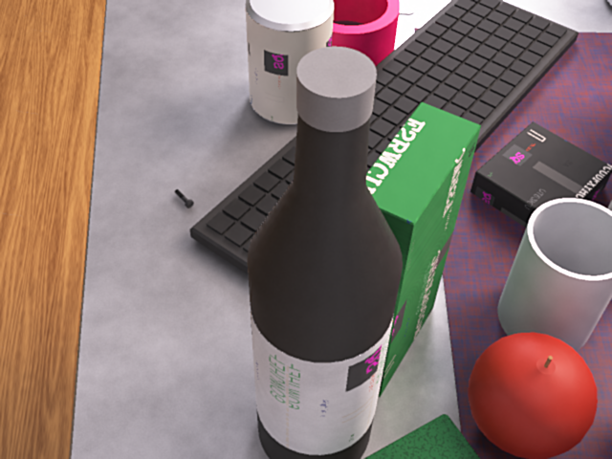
depth to the box @ (538,174) ... 0.64 m
the bottle @ (323,274) depth (from camera) ... 0.34 m
pixel (318,40) vs pixel (284,359) nearer ... Pixel (284,359)
Distance (the bottle @ (323,274), the box @ (538,174)) ... 0.35 m
estimated depth of pixel (501,329) ... 0.57 m
distance from camera to the can @ (282,51) ... 0.64 m
more distant: pixel (488,306) or pixel (482,419) ... Pixel (488,306)
pixel (62,104) depth ... 1.70 m
